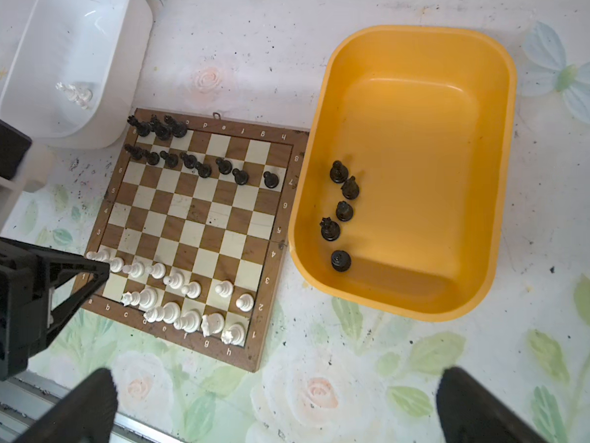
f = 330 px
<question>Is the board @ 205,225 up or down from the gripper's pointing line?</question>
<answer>Down</answer>
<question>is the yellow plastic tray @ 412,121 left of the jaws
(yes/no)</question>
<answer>No</answer>
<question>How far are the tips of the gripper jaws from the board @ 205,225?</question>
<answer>About 287mm</answer>
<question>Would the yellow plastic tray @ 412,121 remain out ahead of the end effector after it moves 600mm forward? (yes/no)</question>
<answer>No</answer>
